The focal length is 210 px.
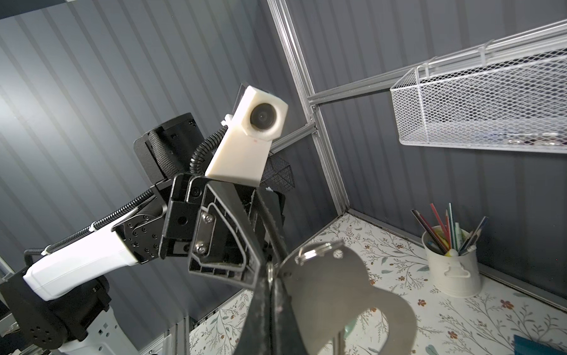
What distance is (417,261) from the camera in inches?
24.30

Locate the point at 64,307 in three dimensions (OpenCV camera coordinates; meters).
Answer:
(-0.329, 0.182, 0.306)

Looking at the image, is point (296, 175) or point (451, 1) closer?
point (451, 1)

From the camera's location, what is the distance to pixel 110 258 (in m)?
0.258

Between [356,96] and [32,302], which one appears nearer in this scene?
[32,302]

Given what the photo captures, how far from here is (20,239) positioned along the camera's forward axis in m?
0.527

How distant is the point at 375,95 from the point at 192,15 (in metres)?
0.590

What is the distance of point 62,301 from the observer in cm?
30.5

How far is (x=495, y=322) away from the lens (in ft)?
1.484

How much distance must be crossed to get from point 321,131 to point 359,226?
1.220 feet

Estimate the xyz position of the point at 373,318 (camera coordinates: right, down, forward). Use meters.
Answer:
(0.213, 0.314, 0.535)

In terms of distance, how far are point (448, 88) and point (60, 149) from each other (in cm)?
87.2

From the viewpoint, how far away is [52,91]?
0.506 meters

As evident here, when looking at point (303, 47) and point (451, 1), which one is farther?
point (303, 47)

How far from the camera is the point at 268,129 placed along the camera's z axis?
17.4 cm

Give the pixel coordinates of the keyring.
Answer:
(327, 288)

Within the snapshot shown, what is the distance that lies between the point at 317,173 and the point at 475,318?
22.73 inches

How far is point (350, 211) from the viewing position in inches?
37.05
